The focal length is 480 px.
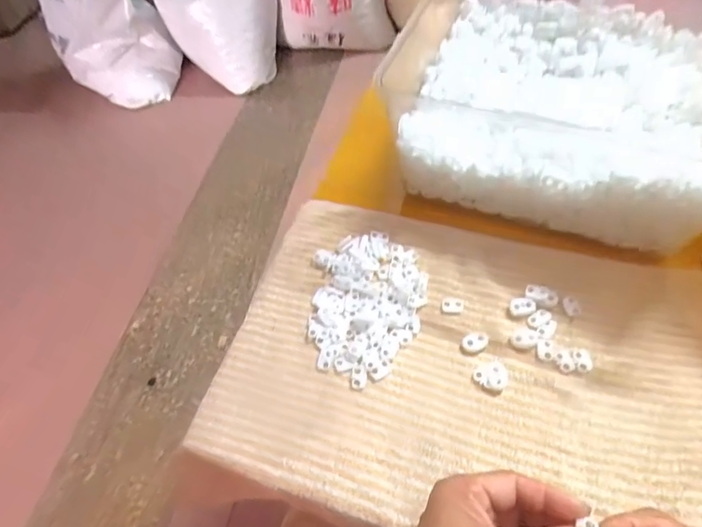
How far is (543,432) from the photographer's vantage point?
1.178 feet

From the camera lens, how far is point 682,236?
0.39m

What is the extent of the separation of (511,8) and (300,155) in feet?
2.81

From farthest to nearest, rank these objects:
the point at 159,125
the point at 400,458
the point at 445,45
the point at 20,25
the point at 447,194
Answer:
the point at 20,25
the point at 159,125
the point at 445,45
the point at 447,194
the point at 400,458

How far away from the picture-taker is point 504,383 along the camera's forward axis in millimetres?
377

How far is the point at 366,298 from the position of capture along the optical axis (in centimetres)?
43.0

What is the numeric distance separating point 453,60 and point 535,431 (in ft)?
1.24

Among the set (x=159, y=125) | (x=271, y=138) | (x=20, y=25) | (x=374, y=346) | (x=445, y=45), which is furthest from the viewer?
(x=20, y=25)

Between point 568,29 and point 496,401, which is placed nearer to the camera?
point 496,401

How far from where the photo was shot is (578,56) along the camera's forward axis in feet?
1.67

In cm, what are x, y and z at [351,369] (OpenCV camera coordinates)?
(0.0, 8.9, 39.6)

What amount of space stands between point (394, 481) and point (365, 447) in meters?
0.03

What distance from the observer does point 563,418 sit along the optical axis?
362 mm

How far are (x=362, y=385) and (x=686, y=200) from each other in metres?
0.28

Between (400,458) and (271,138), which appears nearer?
(400,458)

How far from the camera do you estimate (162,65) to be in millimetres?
1528

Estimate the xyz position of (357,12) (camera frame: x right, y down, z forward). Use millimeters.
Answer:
(21, -767, 1451)

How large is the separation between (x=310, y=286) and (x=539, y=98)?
0.30 metres

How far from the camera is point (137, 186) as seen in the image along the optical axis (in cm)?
148.2

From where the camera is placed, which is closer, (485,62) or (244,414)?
(244,414)

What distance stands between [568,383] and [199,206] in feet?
3.40

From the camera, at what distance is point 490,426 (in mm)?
365

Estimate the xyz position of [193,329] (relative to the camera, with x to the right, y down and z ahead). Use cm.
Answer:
(-33.7, 14.1, 101.6)
